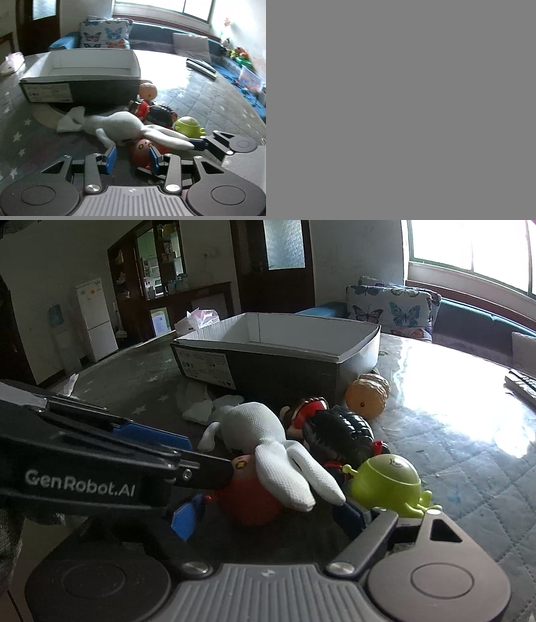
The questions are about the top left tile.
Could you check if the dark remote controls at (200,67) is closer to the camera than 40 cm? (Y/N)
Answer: N
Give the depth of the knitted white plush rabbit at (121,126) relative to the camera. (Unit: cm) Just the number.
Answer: 19.7
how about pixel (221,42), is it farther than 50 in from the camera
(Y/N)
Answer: Y
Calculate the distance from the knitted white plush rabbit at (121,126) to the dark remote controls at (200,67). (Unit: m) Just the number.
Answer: 0.519
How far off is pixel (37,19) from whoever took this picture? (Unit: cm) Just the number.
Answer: 152.0
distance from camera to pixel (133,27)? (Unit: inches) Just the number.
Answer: 63.9
